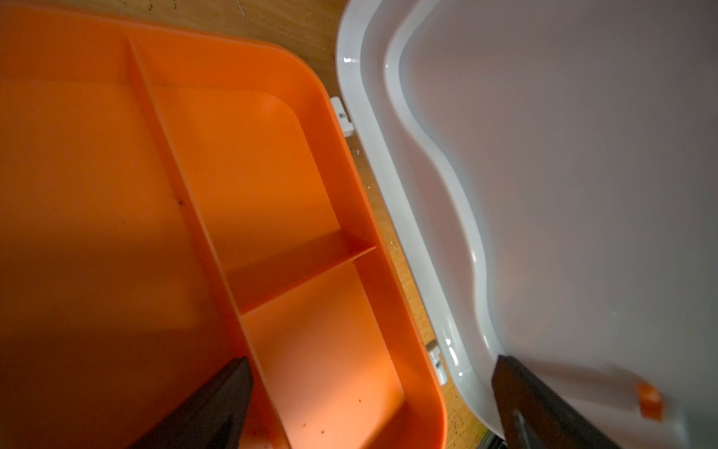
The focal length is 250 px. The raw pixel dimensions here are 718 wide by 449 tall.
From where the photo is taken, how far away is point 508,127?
4.37 inches

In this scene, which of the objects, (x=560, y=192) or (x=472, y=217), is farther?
(x=472, y=217)

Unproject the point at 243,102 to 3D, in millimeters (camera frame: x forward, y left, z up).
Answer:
(131, 58, 58)

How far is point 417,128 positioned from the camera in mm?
146

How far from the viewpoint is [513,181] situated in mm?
117

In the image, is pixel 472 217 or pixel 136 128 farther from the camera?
pixel 472 217

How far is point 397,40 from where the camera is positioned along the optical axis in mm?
137

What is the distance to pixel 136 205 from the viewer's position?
0.104m

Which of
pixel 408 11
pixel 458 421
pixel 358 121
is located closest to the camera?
pixel 408 11

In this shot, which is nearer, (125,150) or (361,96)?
(125,150)

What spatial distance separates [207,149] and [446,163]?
4.66 inches

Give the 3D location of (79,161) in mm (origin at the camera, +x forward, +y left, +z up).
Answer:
(95, 100, 21)

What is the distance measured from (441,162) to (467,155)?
1.4 centimetres

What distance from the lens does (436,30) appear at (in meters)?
0.123

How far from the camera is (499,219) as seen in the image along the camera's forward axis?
5.04 inches

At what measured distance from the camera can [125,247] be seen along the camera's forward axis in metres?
0.104

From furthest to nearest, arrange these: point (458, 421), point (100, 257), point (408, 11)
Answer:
point (458, 421) → point (408, 11) → point (100, 257)

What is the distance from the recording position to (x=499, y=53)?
10.4 centimetres

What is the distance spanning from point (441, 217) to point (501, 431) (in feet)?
0.341

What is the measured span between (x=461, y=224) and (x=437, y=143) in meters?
0.044

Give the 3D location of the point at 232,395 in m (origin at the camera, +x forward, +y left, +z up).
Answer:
(0.074, 0.036, -0.046)

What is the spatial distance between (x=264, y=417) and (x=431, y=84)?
16.8 centimetres
